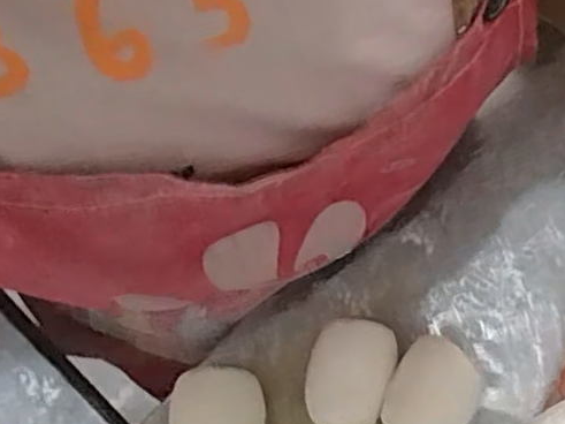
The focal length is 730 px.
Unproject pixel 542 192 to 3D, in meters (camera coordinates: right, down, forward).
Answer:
(0.174, -0.013, 0.471)

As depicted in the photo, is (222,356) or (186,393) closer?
(186,393)

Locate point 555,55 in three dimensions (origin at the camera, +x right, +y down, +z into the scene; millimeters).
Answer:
(199, -115, 515)

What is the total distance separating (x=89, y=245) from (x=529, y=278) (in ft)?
0.899

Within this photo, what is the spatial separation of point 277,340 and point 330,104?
0.680 ft

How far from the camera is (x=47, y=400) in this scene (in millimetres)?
470

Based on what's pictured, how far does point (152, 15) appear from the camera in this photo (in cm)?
26.0

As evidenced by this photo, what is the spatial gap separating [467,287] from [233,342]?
0.154 meters

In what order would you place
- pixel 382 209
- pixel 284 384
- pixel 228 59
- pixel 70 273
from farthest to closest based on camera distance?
pixel 284 384
pixel 382 209
pixel 70 273
pixel 228 59

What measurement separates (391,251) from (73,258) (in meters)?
0.216

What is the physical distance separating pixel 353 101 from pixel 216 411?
20.1 cm

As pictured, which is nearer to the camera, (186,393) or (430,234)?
(186,393)

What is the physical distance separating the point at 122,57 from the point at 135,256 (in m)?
0.105

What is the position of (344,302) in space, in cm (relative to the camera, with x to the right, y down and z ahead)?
(4.0, 5.8, 46.5)

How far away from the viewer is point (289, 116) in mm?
303

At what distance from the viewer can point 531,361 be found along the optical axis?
0.433 m

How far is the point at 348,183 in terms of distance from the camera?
365mm

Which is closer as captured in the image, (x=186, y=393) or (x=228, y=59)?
(x=228, y=59)

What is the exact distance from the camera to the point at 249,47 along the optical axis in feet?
0.913

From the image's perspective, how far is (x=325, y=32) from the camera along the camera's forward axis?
0.923 feet

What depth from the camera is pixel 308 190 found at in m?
0.348

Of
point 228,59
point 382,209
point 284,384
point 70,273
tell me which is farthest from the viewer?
point 284,384

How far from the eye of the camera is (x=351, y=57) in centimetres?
29.0
